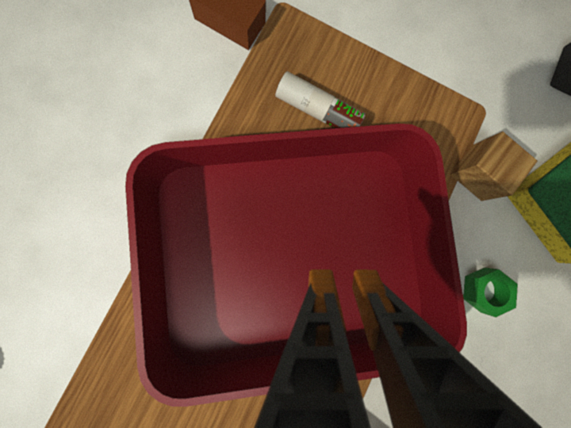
3D distance between the nut seen at (500,295) and the battery seen at (318,102)	211 millimetres.
distance from the spot at (82,349) to the block seen at (494,167)	331 millimetres.
real distance the bin seen at (262,241) to the spot at (39,143)	188 millimetres.
